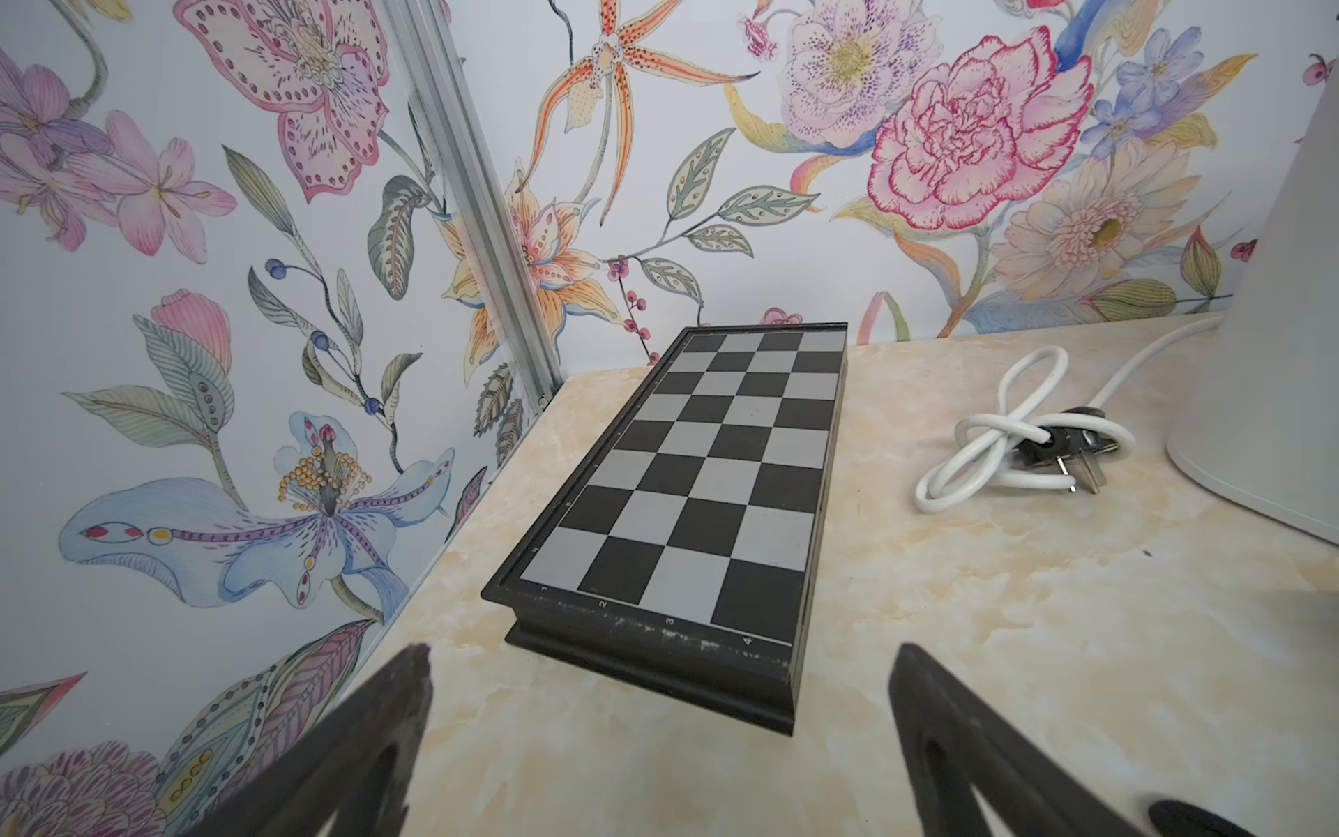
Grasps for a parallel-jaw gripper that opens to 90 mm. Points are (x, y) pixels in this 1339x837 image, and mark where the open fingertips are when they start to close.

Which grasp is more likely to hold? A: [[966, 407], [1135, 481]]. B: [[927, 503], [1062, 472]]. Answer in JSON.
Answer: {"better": "A", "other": "finger_hits_object"}

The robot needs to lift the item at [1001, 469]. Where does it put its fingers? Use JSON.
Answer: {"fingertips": [[944, 432], [1142, 451]]}

